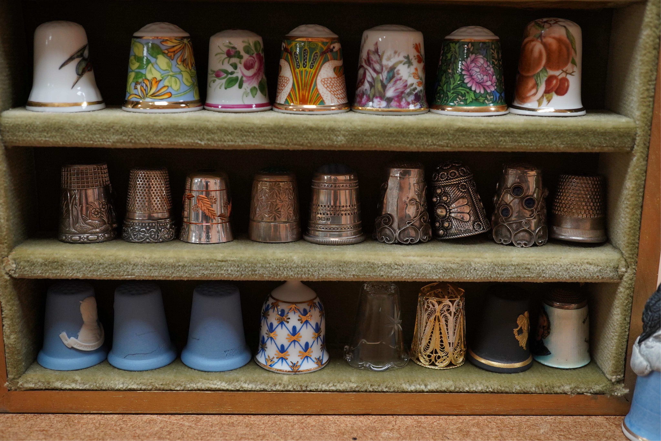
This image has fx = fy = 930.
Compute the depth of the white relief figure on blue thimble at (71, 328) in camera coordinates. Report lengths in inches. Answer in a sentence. The white relief figure on blue thimble at (71, 328) is at a depth of 10.7 in.
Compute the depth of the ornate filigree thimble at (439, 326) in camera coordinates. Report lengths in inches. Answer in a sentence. The ornate filigree thimble at (439, 326) is at a depth of 10.8 in.
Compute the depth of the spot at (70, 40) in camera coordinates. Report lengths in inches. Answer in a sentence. The spot at (70, 40) is at a depth of 10.1 in.
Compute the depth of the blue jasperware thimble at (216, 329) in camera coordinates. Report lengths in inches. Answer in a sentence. The blue jasperware thimble at (216, 329) is at a depth of 10.7 in.
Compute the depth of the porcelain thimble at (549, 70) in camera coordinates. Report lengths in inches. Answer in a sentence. The porcelain thimble at (549, 70) is at a depth of 10.2 in.
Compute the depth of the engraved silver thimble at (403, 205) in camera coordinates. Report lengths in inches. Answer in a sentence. The engraved silver thimble at (403, 205) is at a depth of 10.6 in.
